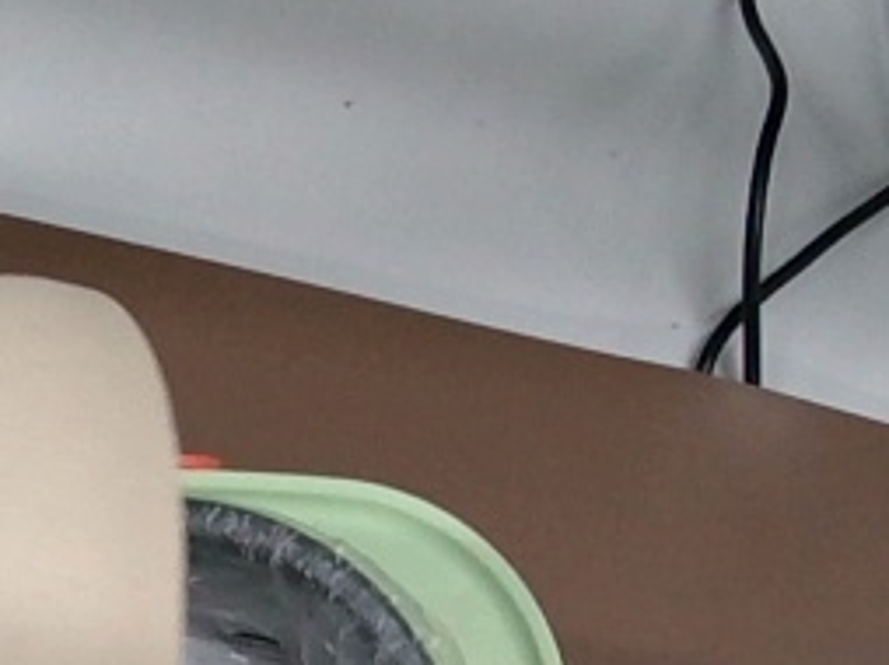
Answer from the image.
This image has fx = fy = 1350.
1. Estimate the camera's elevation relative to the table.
476 millimeters
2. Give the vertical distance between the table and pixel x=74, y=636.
326 millimeters
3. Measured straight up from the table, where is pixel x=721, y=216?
0 millimeters
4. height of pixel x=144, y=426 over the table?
316 millimeters
